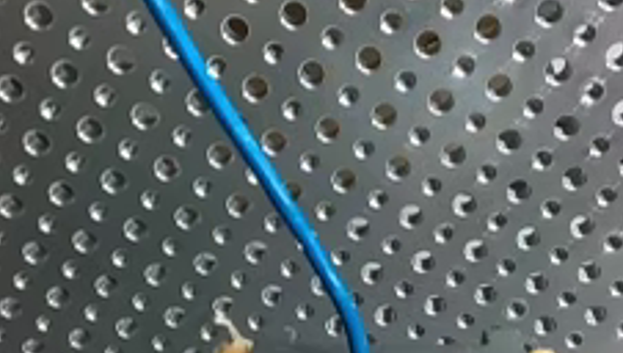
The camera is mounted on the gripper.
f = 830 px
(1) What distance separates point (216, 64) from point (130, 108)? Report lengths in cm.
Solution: approx 3cm
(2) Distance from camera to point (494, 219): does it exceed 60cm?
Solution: no
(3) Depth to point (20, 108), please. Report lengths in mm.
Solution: I'd estimate 298mm.
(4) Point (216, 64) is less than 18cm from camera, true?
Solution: no
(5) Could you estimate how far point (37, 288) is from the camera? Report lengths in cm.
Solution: Estimated at 33cm.
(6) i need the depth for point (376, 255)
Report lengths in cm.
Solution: The depth is 31cm.
